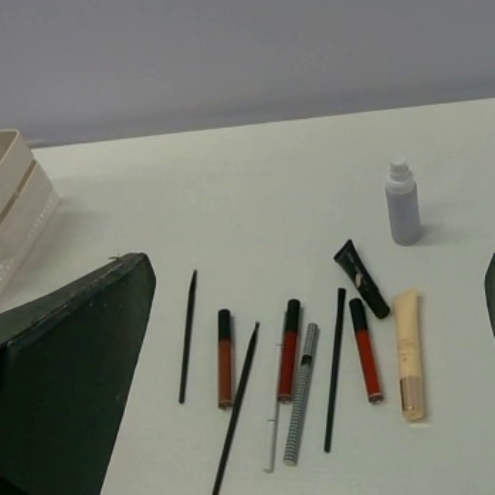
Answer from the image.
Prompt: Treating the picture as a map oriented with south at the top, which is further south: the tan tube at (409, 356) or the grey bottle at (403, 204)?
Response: The grey bottle.

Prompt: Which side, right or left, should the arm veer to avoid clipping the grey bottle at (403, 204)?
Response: Left.

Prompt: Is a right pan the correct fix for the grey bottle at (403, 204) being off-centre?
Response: Yes.

